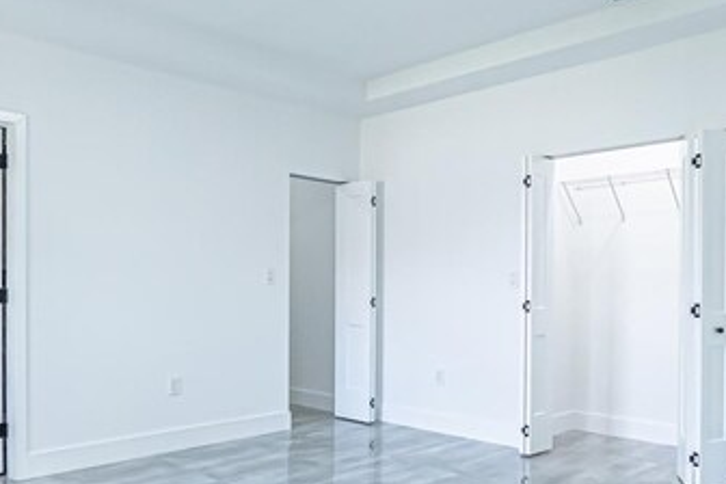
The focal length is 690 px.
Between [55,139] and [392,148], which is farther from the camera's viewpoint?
[392,148]

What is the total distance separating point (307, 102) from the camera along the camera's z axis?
5649 mm

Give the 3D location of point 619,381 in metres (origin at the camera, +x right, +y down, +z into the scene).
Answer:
(1.98, 1.12, 5.76)

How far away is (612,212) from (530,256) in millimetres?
1170

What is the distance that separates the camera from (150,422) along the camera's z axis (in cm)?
446

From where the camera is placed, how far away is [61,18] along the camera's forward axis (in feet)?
12.4

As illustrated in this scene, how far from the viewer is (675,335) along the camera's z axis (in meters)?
5.50

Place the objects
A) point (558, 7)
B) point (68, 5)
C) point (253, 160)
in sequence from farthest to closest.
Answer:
point (253, 160) > point (558, 7) > point (68, 5)

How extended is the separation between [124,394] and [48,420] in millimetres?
539

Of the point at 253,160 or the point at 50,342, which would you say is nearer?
the point at 50,342

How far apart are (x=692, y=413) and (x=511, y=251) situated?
1.59 meters

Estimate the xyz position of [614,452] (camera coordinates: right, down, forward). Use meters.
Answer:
(1.76, 1.51, 5.16)

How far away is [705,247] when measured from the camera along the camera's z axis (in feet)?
14.3

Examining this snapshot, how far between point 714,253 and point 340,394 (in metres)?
3.04

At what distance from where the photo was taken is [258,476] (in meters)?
4.07

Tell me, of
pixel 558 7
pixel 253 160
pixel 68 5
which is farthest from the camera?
pixel 253 160

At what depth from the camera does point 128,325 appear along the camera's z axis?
4390 millimetres

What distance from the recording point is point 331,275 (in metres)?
6.69

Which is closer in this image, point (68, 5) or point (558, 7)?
point (68, 5)

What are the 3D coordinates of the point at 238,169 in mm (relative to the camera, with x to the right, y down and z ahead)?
(-953, -544, 5220)

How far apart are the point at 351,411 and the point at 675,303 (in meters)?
2.61

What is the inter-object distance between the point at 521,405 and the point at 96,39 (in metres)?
3.76

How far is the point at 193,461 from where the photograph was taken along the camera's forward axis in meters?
4.35
